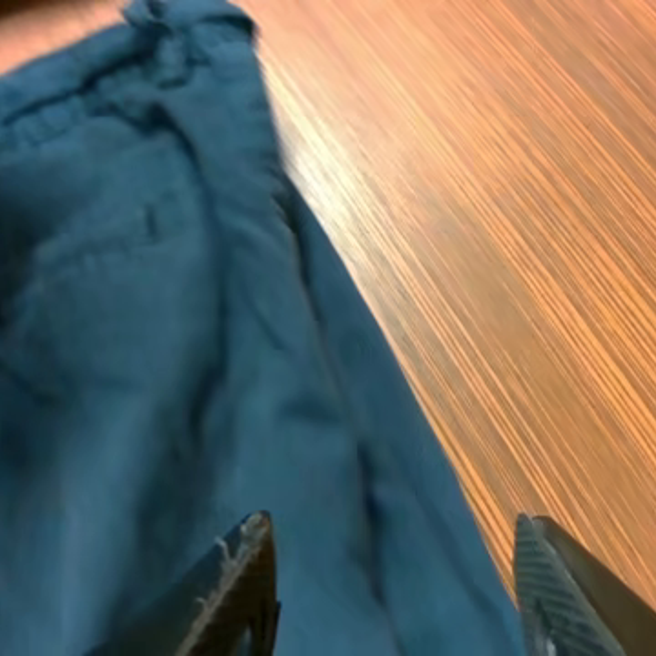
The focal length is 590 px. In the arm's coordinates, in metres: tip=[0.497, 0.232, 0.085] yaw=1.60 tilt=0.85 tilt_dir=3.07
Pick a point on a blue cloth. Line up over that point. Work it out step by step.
Blue cloth: at (117, 379)
Going straight down, the gripper lands at: (377, 564)
Error right in the picture ≈ -0.084 m
Error up in the picture ≈ 0.052 m
Picture right, in the arm's axes = (cos(yaw), sin(yaw)) = (cos(1.60), sin(1.60)) = (-0.029, 1.000)
Picture up, in the arm's axes = (-sin(yaw), cos(yaw)) = (-1.000, -0.029)
Move = error right × picture right + error up × picture up = -0.084 × (-0.029, 1.000) + 0.052 × (-1.000, -0.029) = (-0.050, -0.086) m
Goal = tip + move = (0.497, 0.232) + (-0.050, -0.086) = (0.447, 0.146) m
Length of the move = √((-0.050)² + (-0.086)²) = 0.099 m
Lined up to begin with (within 0.02 m)? 0.099 ≥ 0.02, so no
